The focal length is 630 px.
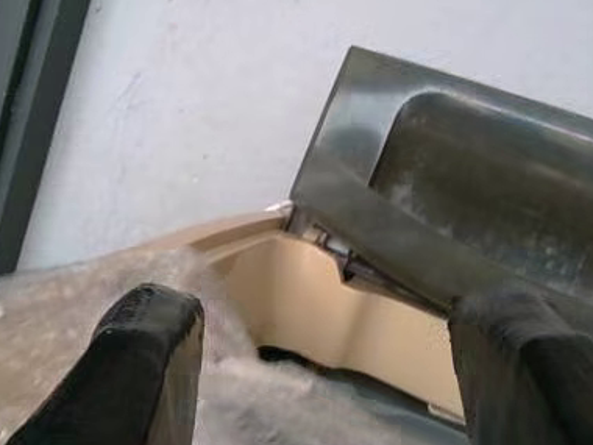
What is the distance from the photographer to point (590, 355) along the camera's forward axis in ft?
0.238

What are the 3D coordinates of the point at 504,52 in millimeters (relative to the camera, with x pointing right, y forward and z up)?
(189, 594, 154)

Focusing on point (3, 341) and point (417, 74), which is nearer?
point (3, 341)

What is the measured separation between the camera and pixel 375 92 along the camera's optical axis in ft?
1.615

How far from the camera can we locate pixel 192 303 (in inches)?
3.81

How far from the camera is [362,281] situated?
48.7 centimetres

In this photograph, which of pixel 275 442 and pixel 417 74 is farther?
pixel 417 74

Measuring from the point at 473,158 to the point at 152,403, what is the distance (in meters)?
0.440

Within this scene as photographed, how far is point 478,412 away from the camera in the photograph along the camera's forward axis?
0.092 metres

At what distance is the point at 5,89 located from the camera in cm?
67.1

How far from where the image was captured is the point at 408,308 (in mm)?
473

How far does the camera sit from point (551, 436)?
6.5 cm

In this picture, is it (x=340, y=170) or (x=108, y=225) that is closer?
(x=340, y=170)

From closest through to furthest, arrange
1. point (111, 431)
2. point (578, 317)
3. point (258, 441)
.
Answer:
point (111, 431)
point (258, 441)
point (578, 317)

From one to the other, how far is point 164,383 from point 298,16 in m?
0.610

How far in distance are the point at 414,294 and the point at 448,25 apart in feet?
0.894

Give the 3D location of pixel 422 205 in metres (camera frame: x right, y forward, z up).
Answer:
(0.094, 0.483, 0.013)

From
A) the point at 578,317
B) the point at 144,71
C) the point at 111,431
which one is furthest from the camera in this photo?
the point at 144,71

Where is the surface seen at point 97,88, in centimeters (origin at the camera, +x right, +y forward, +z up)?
(-21.7, 69.7, 14.6)

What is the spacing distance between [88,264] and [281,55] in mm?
436

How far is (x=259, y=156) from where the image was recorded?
655mm

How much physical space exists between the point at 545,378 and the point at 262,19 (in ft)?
2.031

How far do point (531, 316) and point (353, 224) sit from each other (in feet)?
1.340
